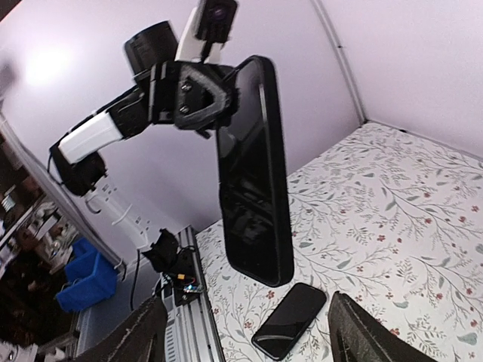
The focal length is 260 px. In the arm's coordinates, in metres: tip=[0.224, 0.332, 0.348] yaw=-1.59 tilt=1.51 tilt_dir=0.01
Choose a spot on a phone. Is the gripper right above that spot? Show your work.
Phone: at (277, 335)
Where the gripper would land: below the picture
Error right in the picture ≈ -0.106 m
Error up in the picture ≈ 0.152 m
Picture right, in the arm's axes = (cos(yaw), sin(yaw)) = (cos(-1.59), sin(-1.59)) = (-0.019, -1.000)
Picture up, in the arm's axes = (-sin(yaw), cos(yaw)) = (1.000, -0.019)
Move = error right × picture right + error up × picture up = -0.106 × (-0.019, -1.000) + 0.152 × (1.000, -0.019) = (0.154, 0.103) m
Target = tip + move = (0.224, 0.332) + (0.154, 0.103) = (0.378, 0.435) m
Length of the move = √(0.154² + 0.103²) = 0.185 m
Lined up (within 0.02 m)? 0.185 ≥ 0.02, so no
